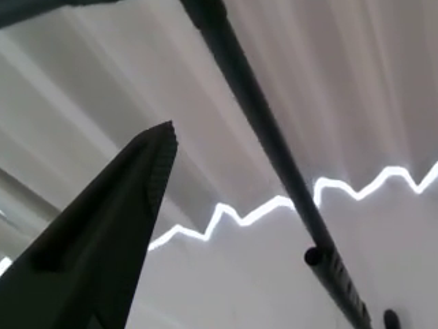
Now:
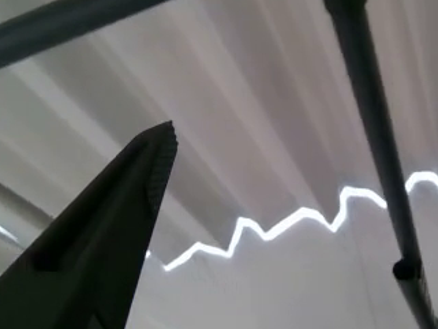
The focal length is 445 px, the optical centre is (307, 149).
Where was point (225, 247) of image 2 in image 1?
[203, 231]
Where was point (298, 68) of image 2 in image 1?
[269, 64]
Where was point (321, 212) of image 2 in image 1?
[296, 200]
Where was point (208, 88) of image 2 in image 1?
[183, 78]
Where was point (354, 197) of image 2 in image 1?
[328, 187]
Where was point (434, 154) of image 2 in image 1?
[403, 151]
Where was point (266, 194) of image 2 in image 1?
[244, 182]
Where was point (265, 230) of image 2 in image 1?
[242, 216]
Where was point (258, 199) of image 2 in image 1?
[236, 187]
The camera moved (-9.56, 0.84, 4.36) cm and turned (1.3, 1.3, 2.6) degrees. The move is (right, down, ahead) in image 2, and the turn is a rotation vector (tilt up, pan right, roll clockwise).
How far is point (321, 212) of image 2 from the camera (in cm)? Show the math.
In image 1: (296, 200)
Lens distortion: small
With the camera's turn undone = (296, 200) rotated by (-1.3, -1.3, -2.6) degrees = (288, 211)
Disparity in x = 288 − 321 = -33 px
Pixels from centre = 288 − 307 = -19 px
Depth = (focal length × move right − pixels from centre × move ahead) ÷ disparity = (445 × (-9.56) − (-19) × 4.36) ÷ (-33) = (-4254.2 − (-82.84)) ÷ (-33) = -4171.36 ÷ (-33) = 126.4 cm
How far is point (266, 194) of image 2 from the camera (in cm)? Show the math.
In image 1: (244, 182)
Lens distortion: small
With the camera's turn undone = (244, 182) rotated by (-1.3, -1.3, -2.6) degrees = (235, 195)
Disparity in x = 235 − 266 = -31 px
Pixels from centre = 235 − 307 = -72 px
Depth = (focal length × move right − pixels from centre × move ahead) ÷ disparity = (445 × (-9.56) − (-72) × 4.36) ÷ (-31) = (-4254.2 − (-313.92)) ÷ (-31) = -3940.28 ÷ (-31) = 127.1 cm
